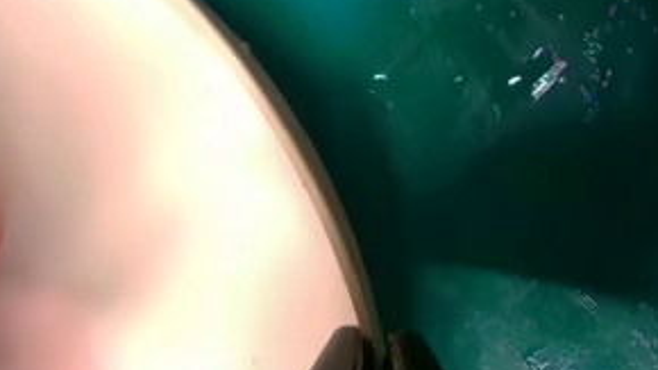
<question>Find the distance between the spot at (287, 110) and the camera. In cm, please. Answer in JSON.</question>
<answer>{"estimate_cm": 11.5}</answer>
<question>Note to self: check how much farther the spot at (3, 112) is from the camera than the spot at (287, 41). In cm, please. Answer in JSON.</question>
<answer>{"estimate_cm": 2.6}</answer>
<question>what is distance of the spot at (572, 130) to the camera
In cm, please. Answer in JSON.</question>
<answer>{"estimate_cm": 10.0}</answer>
